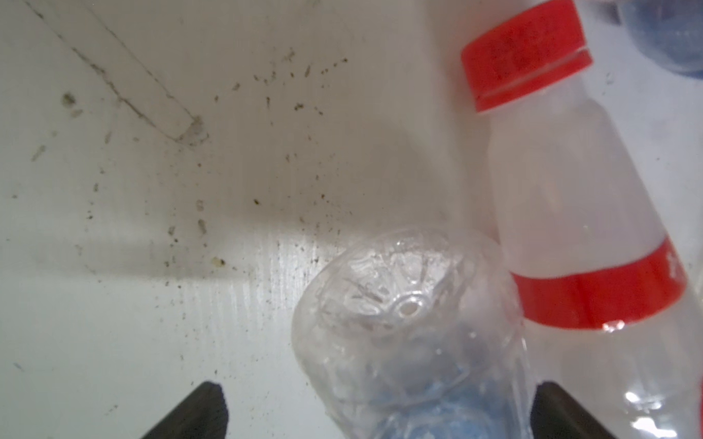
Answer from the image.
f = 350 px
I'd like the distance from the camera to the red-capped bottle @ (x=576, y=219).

The camera is 8.2 centimeters from the red-capped bottle @ (x=576, y=219).

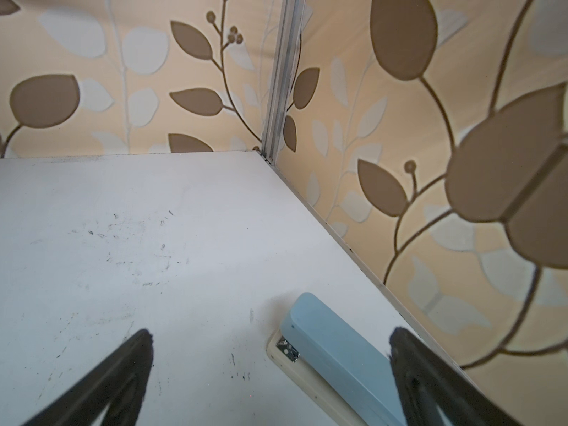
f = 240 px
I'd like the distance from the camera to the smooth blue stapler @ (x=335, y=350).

The camera is 18.1 centimeters from the smooth blue stapler @ (x=335, y=350).

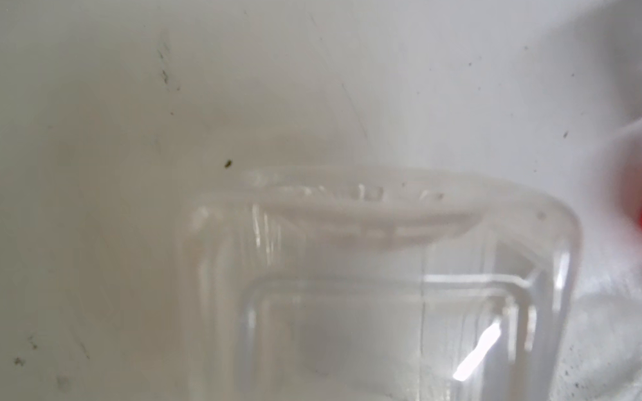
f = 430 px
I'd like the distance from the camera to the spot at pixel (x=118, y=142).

The camera is 13.4 centimeters from the spot at pixel (x=118, y=142).

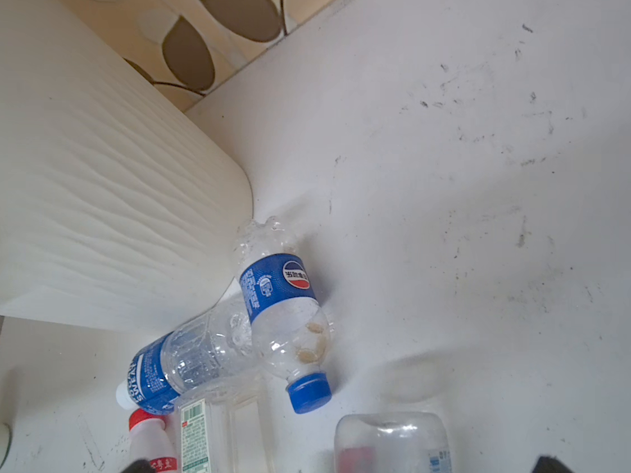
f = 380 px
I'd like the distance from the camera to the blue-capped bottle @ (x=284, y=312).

The camera is 28.6 centimeters from the blue-capped bottle @ (x=284, y=312).

